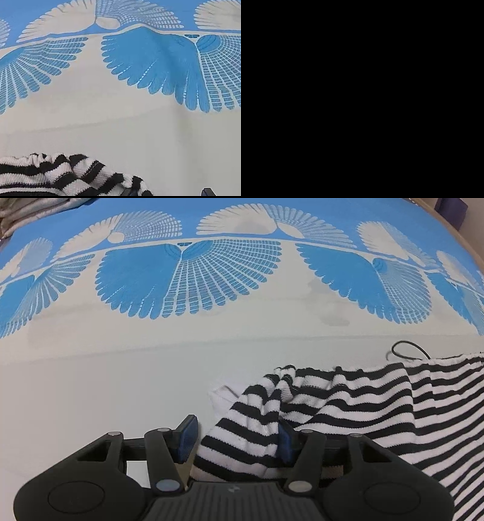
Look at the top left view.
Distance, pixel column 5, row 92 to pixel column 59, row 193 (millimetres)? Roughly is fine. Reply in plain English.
The real-world distance between pixel column 5, row 92 and pixel column 59, row 193 is approximately 177 mm.

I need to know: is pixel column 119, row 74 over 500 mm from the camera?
No

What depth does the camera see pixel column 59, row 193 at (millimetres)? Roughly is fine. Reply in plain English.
Pixel column 59, row 193 lies at roughly 144 mm from the camera.

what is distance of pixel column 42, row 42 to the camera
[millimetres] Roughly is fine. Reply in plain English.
The range from the camera to pixel column 42, row 42 is 343 mm.

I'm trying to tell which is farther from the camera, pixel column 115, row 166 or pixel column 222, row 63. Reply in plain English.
Of pixel column 115, row 166 and pixel column 222, row 63, the more distant from the viewpoint is pixel column 222, row 63.

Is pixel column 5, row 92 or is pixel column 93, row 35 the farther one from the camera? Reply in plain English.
In this photo, of pixel column 5, row 92 and pixel column 93, row 35, the more distant one is pixel column 93, row 35.

